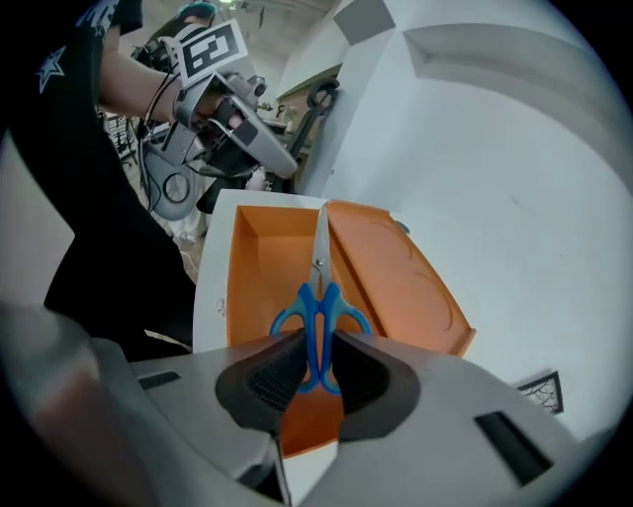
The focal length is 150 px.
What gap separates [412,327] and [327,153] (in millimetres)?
858

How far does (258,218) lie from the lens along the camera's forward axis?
22.6 cm

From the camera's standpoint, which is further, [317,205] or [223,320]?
[317,205]

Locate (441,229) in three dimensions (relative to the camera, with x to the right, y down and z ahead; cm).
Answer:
(45.4, -9.5, 45.6)

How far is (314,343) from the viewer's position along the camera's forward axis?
0.340 feet

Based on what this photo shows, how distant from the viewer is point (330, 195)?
848 mm

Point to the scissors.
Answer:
(319, 303)

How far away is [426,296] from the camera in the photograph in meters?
0.197

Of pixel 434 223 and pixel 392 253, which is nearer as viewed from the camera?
pixel 392 253

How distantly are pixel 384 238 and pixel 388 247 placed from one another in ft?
0.067

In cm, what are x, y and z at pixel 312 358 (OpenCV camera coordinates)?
(-0.5, 7.9, 10.1)

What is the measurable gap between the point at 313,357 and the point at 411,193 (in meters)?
0.692

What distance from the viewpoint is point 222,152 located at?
0.123 meters

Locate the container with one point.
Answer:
[256, 273]

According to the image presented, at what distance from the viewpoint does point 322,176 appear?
2.599 feet

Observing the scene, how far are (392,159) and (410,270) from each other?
0.655m

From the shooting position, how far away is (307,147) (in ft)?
3.132

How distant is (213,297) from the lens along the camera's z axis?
0.177m

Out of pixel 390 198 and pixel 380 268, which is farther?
pixel 390 198
